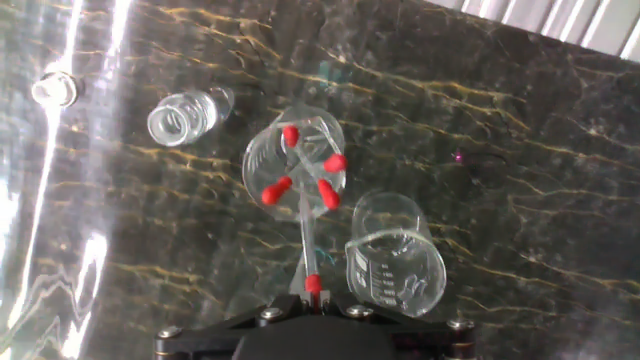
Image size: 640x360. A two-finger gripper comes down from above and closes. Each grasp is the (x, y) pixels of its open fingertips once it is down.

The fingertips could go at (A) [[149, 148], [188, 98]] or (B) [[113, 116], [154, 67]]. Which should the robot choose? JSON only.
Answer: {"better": "A", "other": "misses"}

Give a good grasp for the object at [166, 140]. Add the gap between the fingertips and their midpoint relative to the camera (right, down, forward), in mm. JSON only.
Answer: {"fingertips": [[145, 108], [203, 142]], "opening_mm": 58, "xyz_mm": [-131, -44, 398]}

